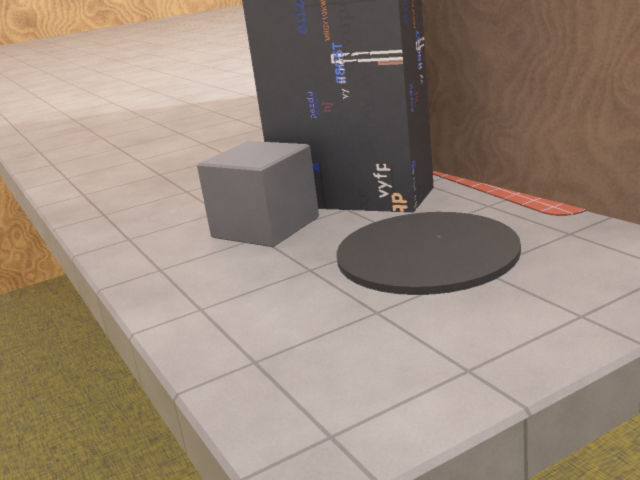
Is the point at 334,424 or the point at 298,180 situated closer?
the point at 334,424

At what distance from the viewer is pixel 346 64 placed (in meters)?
0.38

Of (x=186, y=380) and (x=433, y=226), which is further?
(x=433, y=226)

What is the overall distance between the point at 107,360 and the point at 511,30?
4.500 feet

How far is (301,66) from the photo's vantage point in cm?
39.1

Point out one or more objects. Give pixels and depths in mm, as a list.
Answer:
- coaster [428,253]: 338 mm

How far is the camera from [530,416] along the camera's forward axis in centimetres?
23.0

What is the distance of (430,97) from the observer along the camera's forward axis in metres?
0.44

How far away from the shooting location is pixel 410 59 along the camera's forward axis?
0.38 metres

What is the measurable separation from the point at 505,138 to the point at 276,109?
130 millimetres

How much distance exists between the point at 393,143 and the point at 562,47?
0.10 metres

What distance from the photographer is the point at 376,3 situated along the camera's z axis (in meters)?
0.36

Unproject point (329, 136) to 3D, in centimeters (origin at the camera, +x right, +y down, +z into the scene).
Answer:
(0.5, -5.8, 40.1)

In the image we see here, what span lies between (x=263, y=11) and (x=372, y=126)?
0.280 feet

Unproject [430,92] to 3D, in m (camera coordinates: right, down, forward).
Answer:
(0.068, -0.090, 0.440)

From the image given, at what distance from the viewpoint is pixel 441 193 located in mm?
423

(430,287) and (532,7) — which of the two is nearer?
(430,287)

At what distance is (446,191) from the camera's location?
425 mm
